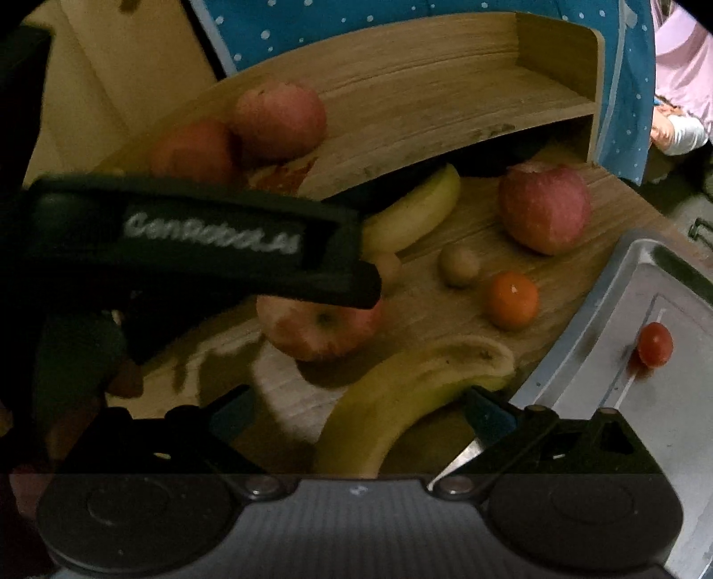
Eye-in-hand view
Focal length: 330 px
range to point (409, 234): 21 cm.
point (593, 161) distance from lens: 24 cm.
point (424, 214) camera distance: 21 cm.
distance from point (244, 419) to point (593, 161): 35 cm.
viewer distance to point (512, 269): 20 cm.
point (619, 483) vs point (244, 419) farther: Point (244, 419).
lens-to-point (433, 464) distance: 15 cm.
